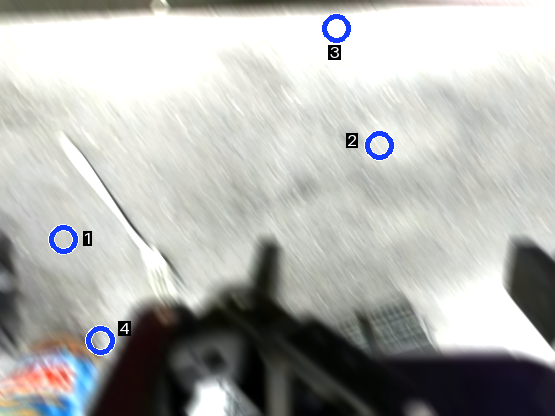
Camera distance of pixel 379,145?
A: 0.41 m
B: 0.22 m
A
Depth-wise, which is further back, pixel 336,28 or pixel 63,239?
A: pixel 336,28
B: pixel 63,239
B
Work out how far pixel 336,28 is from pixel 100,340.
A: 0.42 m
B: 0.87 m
A
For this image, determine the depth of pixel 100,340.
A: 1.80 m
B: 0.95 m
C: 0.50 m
C
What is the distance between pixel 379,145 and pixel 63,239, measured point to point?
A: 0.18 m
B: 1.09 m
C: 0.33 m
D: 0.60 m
C
